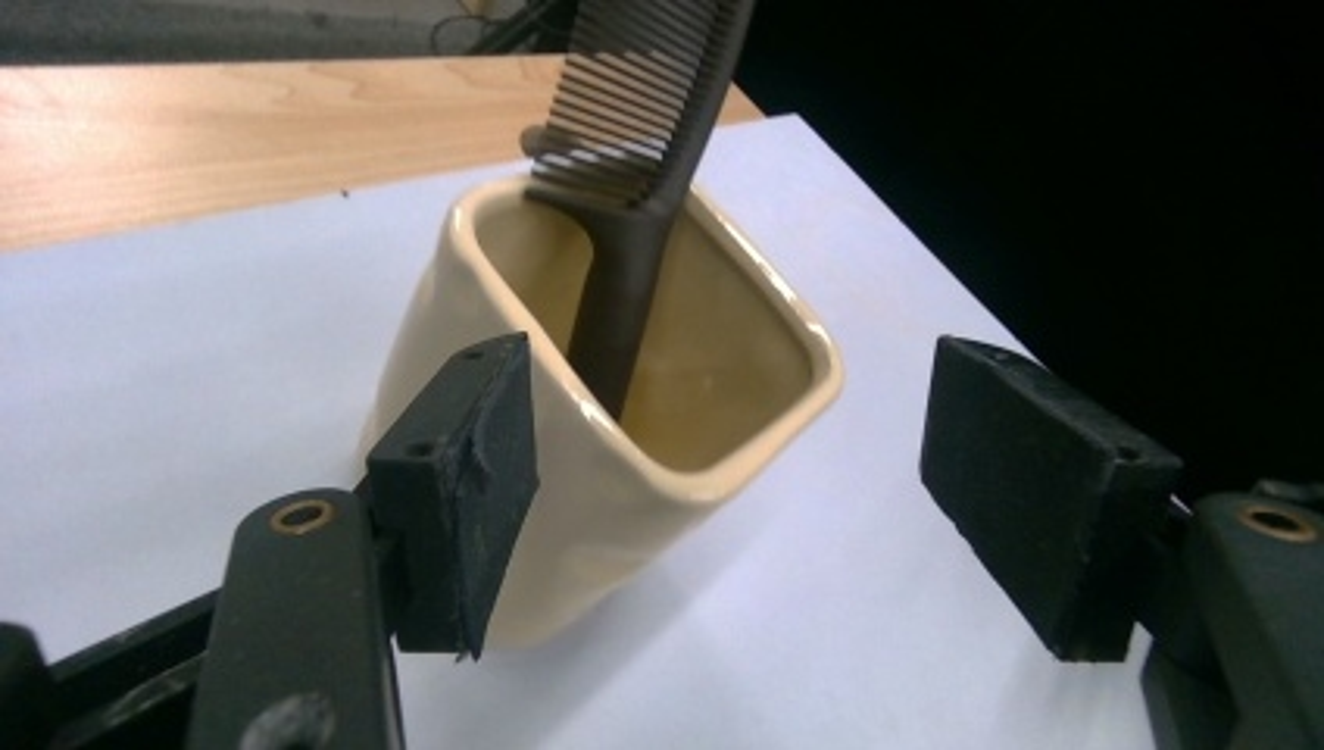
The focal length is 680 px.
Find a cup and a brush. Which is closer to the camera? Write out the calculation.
Cup: at (738, 370), depth: about 19.3 cm
Brush: at (619, 145), depth: about 16.7 cm
Comparison: 16.7 < 19.3
Answer: brush
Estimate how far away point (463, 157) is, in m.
0.351
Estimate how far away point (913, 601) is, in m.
0.297
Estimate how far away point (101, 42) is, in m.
1.093
